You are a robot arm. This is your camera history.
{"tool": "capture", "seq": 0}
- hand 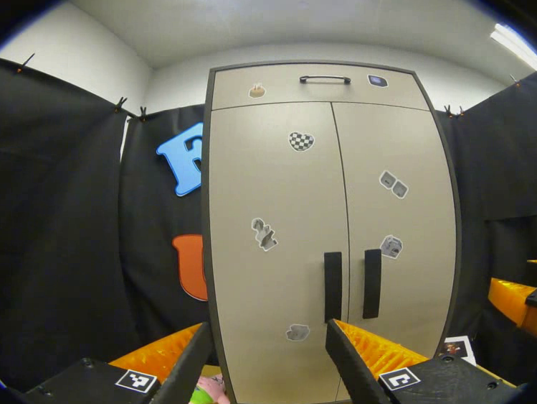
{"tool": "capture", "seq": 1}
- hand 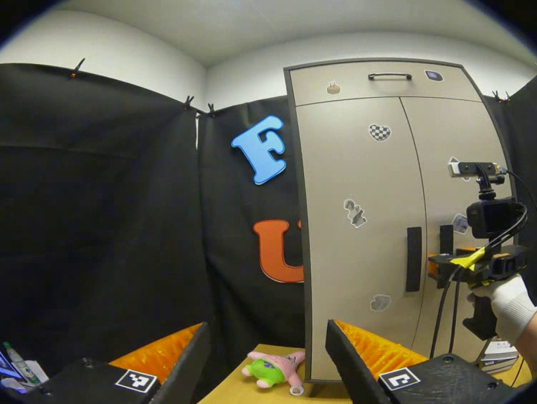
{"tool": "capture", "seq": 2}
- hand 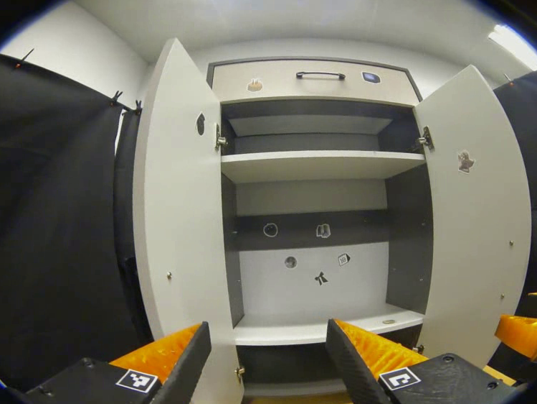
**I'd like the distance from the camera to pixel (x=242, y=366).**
Roughly 461 millimeters from the viewpoint.

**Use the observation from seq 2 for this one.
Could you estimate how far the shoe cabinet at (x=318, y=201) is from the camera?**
Estimated at 707 millimeters.

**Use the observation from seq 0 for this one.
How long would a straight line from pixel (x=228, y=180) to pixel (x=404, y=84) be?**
497 millimeters

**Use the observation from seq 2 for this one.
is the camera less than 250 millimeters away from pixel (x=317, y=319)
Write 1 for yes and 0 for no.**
0

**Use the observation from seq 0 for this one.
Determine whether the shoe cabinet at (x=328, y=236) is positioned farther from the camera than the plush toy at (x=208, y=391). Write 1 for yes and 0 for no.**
0

